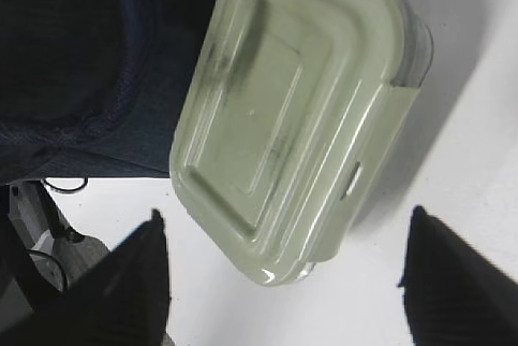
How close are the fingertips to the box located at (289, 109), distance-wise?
10.4 centimetres
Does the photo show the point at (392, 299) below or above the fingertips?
below
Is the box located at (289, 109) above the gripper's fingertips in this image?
yes
